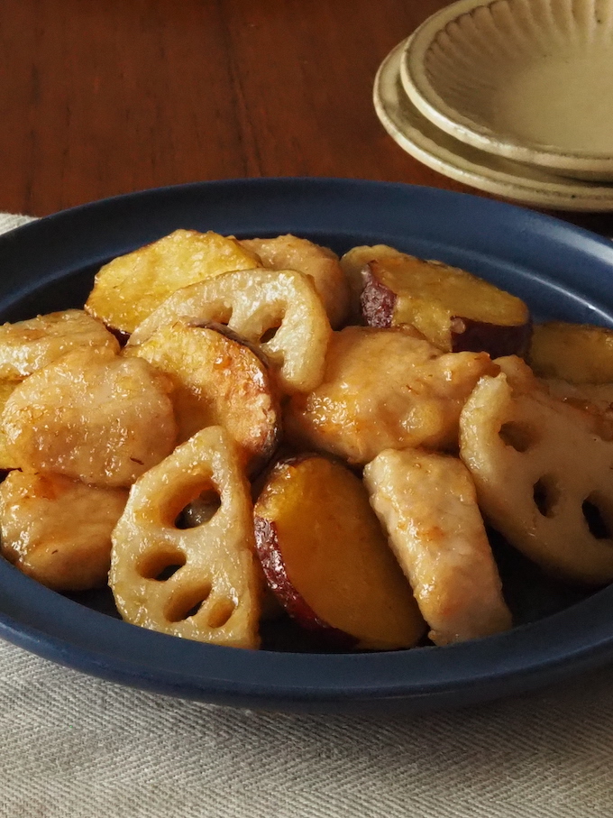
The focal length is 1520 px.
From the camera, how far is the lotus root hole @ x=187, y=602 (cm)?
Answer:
38.6 centimetres
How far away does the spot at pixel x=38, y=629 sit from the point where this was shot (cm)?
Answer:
36.2 centimetres
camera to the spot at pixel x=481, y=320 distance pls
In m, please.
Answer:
0.444 metres
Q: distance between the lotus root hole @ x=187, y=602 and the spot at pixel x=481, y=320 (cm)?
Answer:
12.5 centimetres
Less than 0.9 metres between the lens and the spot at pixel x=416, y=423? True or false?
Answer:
true
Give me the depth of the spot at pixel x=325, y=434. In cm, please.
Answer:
40.2 centimetres
